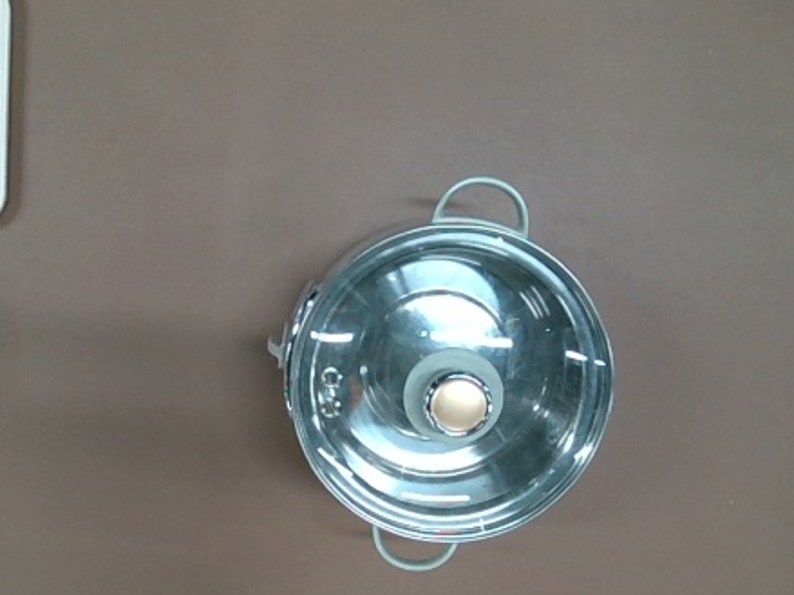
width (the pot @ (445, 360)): 0.24 m
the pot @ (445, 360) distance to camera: 0.48 m
